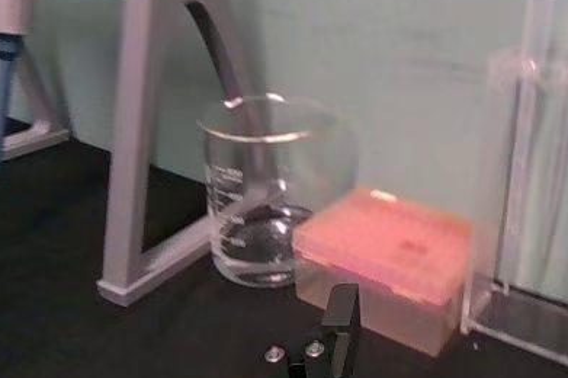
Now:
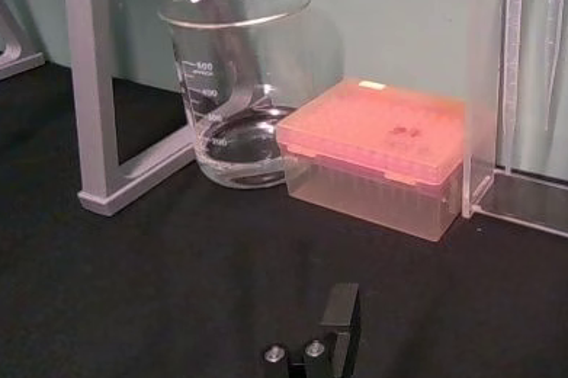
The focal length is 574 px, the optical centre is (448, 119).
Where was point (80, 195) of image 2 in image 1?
[99, 284]
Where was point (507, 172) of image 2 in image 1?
[505, 289]
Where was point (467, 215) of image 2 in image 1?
[465, 331]
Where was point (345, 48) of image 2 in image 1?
[360, 158]
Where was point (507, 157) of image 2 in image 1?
[506, 276]
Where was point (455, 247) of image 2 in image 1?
[452, 362]
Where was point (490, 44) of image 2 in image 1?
[497, 172]
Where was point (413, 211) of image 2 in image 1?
[415, 326]
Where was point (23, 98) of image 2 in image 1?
[47, 174]
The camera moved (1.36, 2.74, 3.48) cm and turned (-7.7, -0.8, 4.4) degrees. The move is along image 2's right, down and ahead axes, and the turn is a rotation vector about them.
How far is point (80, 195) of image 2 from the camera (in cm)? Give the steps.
Match in image 1: (99, 284)
Lens distortion: small
With the camera's turn undone = (99, 284) rotated by (7.7, 0.8, -4.4) degrees = (131, 227)
Disparity in x = 131 − 80 = 51 px
Pixels from centre = 131 − 448 = -317 px
Depth = (focal length × move right − pixels from centre × move ahead) / disparity = (574 × 1.36 − (-317) × 3.48) / 51 = (780.64 − (-1103.16)) / 51 = 1883.8 / 51 = 36.9 cm
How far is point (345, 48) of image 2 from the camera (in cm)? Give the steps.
Match in image 1: (360, 158)
Lens distortion: small
With the camera's turn undone = (360, 158) rotated by (7.7, 0.8, -4.4) degrees = (369, 87)
Disparity in y = 87 − 48 = 39 px
Pixels from centre = 87 − 119 = -32 px
Depth = (focal length × move down − pixels from centre × move ahead) / disparity = (574 × 2.74 − (-32) × 3.48) / 39 = (1572.76 − (-111.36)) / 39 = 1684.12 / 39 = 43.2 cm
